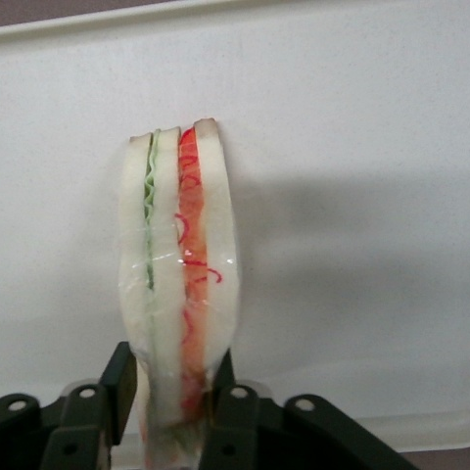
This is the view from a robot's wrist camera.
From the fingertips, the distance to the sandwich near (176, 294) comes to 46 mm.
